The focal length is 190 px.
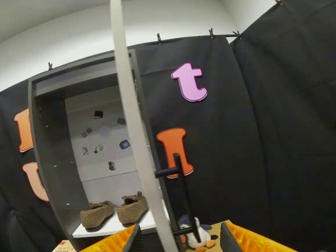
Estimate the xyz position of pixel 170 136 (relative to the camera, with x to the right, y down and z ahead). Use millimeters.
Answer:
(13, 66, 1086)

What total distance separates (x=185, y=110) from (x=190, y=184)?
20.00 inches

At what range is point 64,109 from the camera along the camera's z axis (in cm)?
78.2

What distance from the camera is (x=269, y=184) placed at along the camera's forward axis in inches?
41.85

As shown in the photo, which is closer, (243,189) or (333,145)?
(333,145)

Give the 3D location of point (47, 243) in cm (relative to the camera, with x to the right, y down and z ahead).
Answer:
(-86.0, 87.7, 85.7)

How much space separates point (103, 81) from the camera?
0.645m

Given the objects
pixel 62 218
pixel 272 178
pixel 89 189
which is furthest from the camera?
pixel 272 178

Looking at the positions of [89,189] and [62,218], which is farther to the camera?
[89,189]

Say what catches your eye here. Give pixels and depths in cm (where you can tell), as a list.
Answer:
- small stuffed penguin [204,239]
- cabinet door [139,163]
- pale shelf [91,231]: 48.9 cm
- shoe cabinet [50,151]: 56.1 cm

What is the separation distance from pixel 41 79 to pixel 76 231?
1.963 feet

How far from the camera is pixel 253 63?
1073 mm

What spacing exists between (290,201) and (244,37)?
1.260 meters

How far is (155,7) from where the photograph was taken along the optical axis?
1.306m

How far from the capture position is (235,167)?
3.564ft

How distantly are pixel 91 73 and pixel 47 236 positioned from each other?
1.206 m

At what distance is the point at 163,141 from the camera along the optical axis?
1078mm

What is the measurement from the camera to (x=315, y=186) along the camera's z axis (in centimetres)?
72.1
